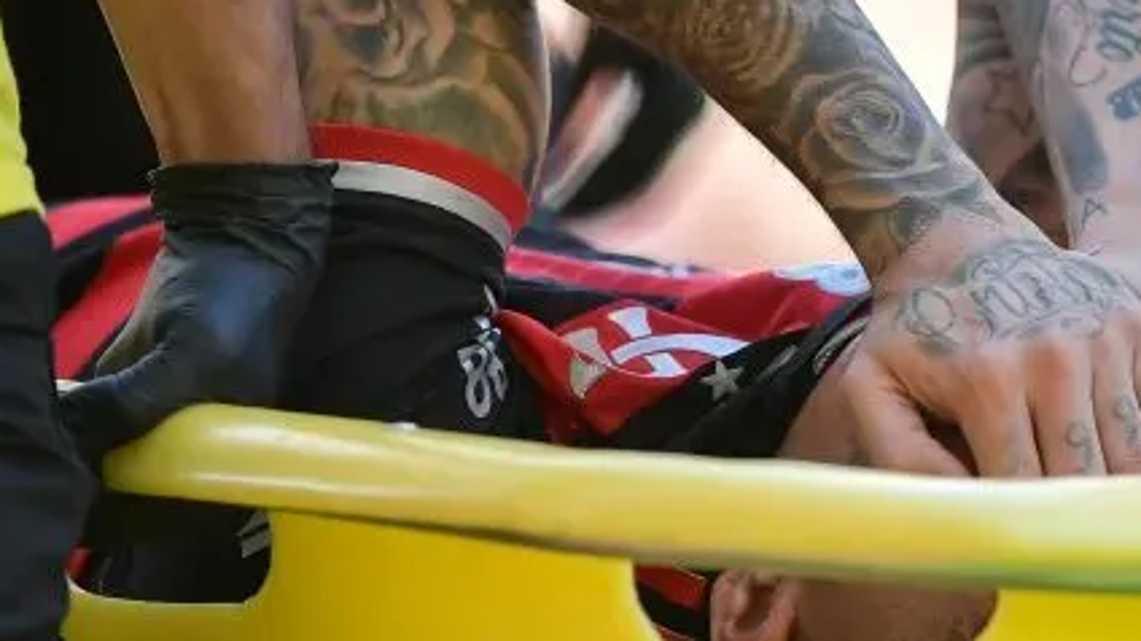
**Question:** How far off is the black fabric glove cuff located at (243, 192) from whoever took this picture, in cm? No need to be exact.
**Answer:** 211

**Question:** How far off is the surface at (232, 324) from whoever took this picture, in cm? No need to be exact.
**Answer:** 205

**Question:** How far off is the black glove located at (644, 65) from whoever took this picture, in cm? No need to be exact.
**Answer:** 265

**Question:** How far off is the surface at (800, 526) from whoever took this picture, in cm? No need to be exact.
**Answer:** 179

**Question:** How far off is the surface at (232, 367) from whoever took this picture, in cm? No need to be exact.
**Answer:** 204

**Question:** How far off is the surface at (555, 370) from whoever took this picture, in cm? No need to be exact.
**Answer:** 232

